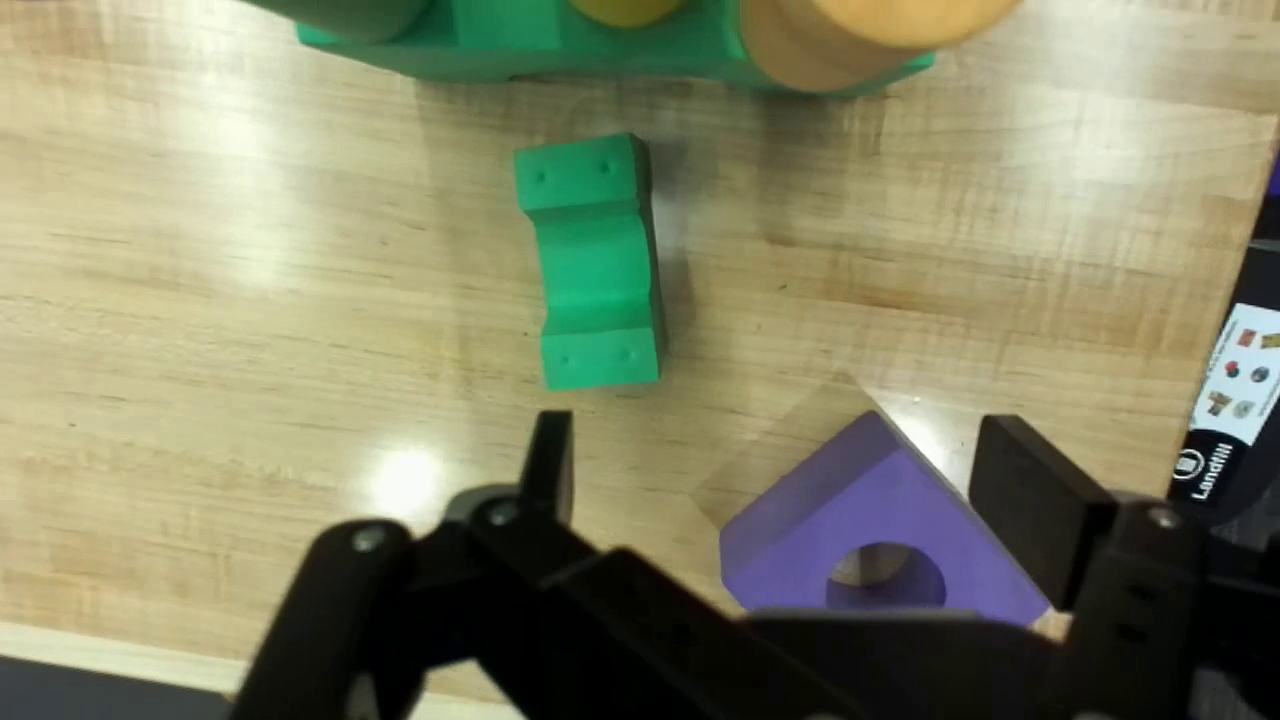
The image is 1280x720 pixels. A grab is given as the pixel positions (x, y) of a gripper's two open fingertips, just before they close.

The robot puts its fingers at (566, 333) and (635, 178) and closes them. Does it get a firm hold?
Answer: No

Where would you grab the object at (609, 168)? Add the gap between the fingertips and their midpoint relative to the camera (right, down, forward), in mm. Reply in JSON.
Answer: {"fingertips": [[516, 267], [685, 249]], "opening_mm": 59, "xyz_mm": [-14, -35, 254]}

